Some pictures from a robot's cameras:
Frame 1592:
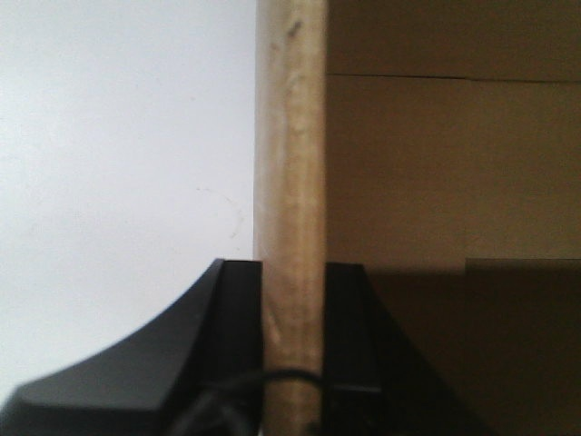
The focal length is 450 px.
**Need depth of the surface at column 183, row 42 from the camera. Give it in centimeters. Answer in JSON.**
{"estimate_cm": 40.3}

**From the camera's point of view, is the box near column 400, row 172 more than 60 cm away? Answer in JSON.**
{"estimate": false}

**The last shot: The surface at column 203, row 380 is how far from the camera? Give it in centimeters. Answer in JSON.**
{"estimate_cm": 7.7}

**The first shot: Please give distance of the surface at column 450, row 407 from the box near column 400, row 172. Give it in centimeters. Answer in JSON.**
{"estimate_cm": 28.4}

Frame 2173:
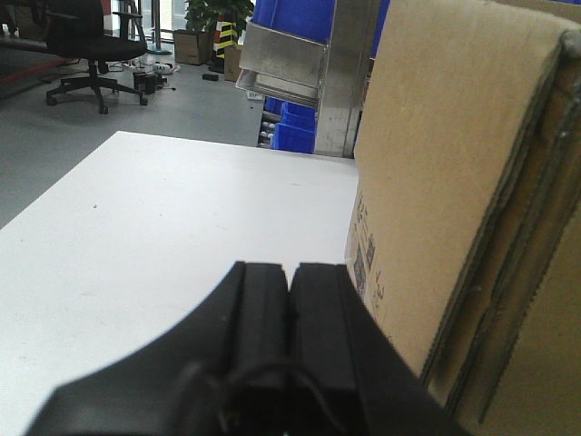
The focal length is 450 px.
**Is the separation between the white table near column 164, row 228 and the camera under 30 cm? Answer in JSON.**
{"estimate": false}

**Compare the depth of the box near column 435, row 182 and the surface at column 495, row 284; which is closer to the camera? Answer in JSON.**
{"estimate": "surface at column 495, row 284"}

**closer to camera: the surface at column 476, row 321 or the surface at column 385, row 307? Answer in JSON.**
{"estimate": "surface at column 476, row 321"}

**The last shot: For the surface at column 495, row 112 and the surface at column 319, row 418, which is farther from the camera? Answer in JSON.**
{"estimate": "surface at column 495, row 112"}

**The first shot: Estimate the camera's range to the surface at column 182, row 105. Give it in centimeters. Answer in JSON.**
{"estimate_cm": 40.3}

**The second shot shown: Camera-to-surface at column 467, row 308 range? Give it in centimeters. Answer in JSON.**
{"estimate_cm": 15.1}

